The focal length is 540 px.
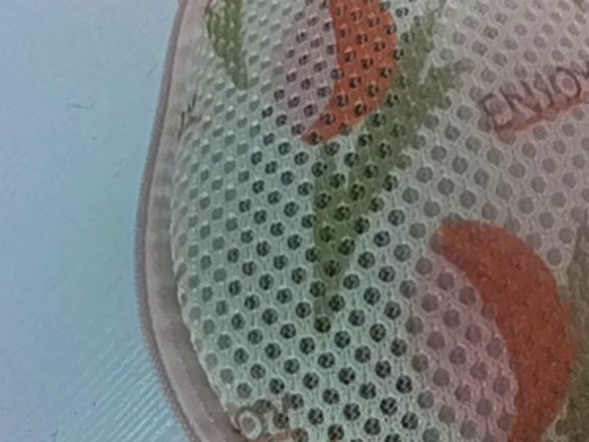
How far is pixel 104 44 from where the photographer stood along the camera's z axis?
18.8 centimetres

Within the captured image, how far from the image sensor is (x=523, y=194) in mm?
112

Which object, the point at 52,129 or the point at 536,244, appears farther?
the point at 52,129

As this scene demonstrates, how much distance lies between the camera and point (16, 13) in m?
0.21

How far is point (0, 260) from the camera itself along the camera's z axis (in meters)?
0.17

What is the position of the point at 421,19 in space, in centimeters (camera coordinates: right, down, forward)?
(3.1, -5.1, 12.7)

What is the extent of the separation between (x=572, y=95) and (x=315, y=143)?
0.221 ft

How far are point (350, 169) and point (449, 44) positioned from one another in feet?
0.14

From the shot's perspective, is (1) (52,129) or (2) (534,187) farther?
(1) (52,129)

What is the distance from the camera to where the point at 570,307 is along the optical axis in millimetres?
105

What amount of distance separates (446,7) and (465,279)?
71 millimetres

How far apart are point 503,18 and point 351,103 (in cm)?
5.0

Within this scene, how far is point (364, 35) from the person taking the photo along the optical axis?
0.413ft

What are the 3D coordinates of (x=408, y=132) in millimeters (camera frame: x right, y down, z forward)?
(25, -19, 116)

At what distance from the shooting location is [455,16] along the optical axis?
0.418ft

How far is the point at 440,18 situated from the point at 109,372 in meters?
0.14

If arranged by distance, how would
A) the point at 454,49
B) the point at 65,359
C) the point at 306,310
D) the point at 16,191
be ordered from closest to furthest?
1. the point at 306,310
2. the point at 454,49
3. the point at 65,359
4. the point at 16,191

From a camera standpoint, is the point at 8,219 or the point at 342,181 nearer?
the point at 342,181

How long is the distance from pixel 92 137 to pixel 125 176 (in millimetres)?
22

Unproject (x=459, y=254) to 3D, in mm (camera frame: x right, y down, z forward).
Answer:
(34, 6, 107)

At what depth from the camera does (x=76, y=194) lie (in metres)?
0.17

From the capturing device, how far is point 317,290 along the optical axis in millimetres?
105

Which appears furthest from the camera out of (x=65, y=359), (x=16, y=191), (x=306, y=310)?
(x=16, y=191)
